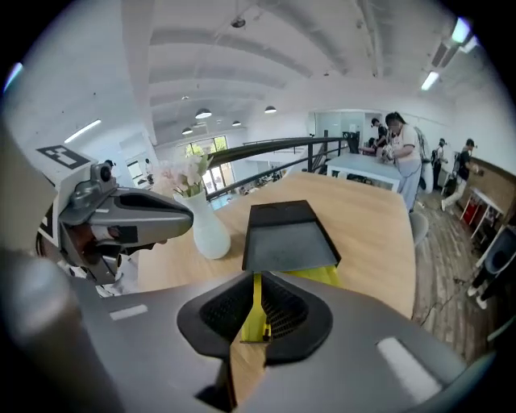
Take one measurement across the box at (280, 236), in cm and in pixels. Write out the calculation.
Physical size ≈ 20.7 cm
Edge pixels: (245, 240), (327, 233)
Size in the image = √((327 - 245)² + (240 - 233)²) = 82 px
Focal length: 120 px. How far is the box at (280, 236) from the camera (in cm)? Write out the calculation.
Distance from the camera = focal length · physical size / size in the image = 120 · 20.7 / 82 = 30.3 cm
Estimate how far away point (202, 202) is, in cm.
27.4
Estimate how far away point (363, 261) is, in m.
0.256
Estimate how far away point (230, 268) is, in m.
0.317
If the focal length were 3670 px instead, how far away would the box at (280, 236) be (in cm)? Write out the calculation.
Distance from the camera = focal length · physical size / size in the image = 3670 · 20.7 / 82 = 926.5 cm
